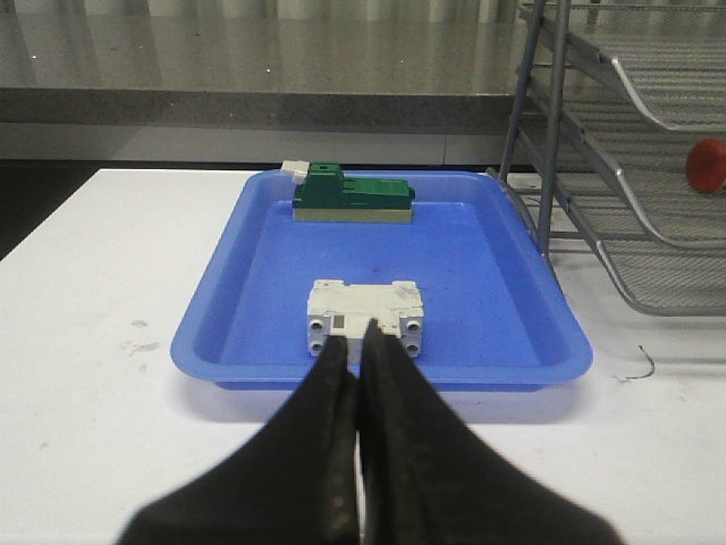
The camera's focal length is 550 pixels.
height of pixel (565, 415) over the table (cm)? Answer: 0.0 centimetres
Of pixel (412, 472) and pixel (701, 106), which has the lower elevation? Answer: Pixel (701, 106)
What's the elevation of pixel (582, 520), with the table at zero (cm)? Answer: 19.5 centimetres
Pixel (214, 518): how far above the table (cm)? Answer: 19.6 centimetres
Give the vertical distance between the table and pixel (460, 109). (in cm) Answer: 7.7 centimetres
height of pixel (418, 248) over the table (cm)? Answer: 0.0 centimetres
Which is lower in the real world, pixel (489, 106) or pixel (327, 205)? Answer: Pixel (327, 205)
